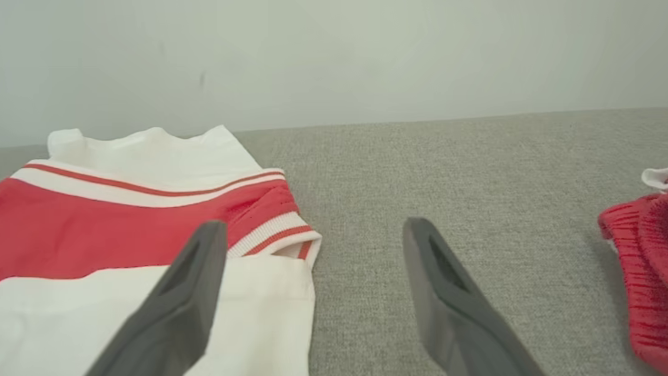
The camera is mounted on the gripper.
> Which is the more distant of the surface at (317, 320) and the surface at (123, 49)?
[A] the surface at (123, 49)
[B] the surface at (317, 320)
[A] the surface at (123, 49)
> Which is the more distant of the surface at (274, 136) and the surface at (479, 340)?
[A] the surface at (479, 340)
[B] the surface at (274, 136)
[B] the surface at (274, 136)
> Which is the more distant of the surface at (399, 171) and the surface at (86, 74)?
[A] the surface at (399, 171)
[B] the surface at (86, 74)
[B] the surface at (86, 74)
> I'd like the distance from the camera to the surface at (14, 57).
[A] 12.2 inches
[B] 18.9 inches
[B] 18.9 inches
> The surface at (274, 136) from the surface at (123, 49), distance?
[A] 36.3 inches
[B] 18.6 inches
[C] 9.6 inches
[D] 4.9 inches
[C] 9.6 inches
